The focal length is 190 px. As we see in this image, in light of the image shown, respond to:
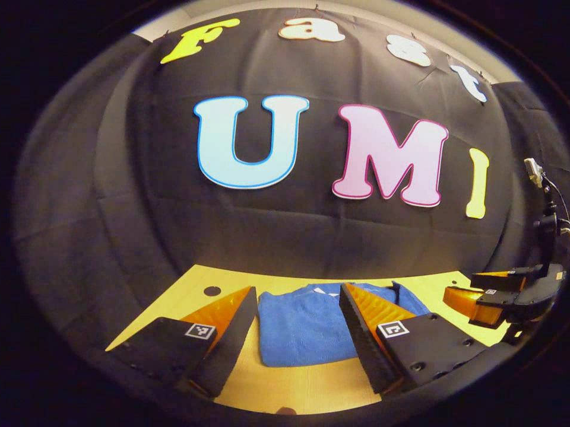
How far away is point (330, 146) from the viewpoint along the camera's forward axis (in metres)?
0.426

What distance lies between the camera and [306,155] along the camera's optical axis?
0.437 m

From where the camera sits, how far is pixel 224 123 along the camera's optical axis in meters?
0.424

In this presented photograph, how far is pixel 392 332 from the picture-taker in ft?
0.207

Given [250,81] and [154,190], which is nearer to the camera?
[250,81]

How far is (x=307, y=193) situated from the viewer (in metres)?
0.465

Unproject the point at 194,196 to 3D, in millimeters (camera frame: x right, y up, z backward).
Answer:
(-258, 57, -495)

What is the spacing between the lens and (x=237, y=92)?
0.397 metres

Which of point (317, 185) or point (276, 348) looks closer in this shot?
point (276, 348)

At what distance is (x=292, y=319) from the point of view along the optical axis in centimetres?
34.7

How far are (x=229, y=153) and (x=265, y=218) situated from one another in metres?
0.213

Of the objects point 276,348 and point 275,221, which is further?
point 275,221

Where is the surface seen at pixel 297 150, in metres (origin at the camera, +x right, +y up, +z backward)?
(0.028, 0.172, -0.435)

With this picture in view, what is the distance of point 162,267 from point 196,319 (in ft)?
2.385

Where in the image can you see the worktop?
[301, 386]

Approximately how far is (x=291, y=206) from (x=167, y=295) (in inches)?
17.48

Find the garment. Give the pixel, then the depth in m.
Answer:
[301, 327], 0.324 m

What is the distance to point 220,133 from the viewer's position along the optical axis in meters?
0.432

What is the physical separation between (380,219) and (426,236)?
18.5 cm
